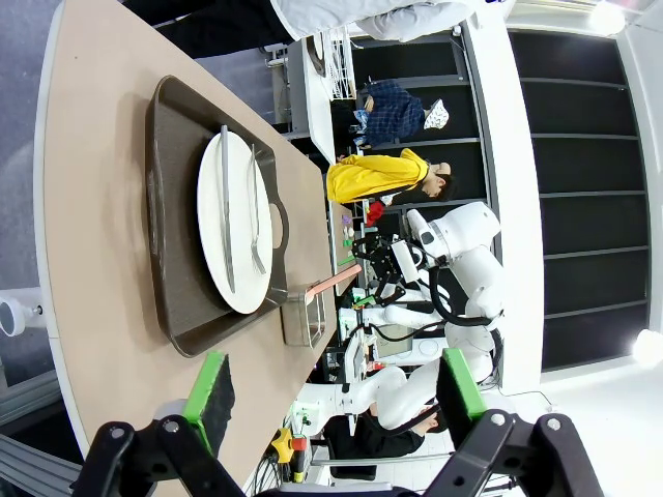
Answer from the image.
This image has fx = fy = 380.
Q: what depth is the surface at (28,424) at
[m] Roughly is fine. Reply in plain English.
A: The z-distance from the camera to the surface at (28,424) is 0.60 metres.
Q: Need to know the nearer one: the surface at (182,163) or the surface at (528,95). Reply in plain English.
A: In the depth comparison of the surface at (182,163) and the surface at (528,95), the closer one is the surface at (182,163).
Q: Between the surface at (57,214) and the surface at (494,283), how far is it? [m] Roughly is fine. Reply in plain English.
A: The estimated distance from the surface at (57,214) to the surface at (494,283) is 0.71 metres.
